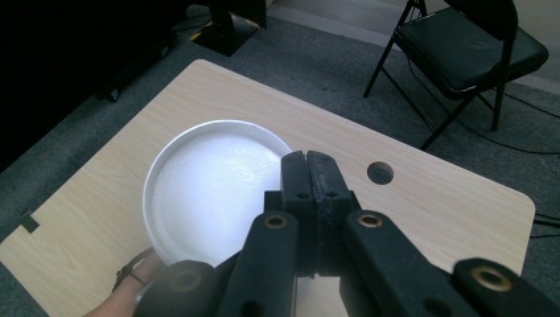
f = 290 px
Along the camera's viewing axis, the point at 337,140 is 597 mm out.
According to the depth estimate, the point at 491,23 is 749 mm from the camera.
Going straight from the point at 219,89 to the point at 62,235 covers 447 mm.
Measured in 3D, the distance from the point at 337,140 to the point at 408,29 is 770 mm.
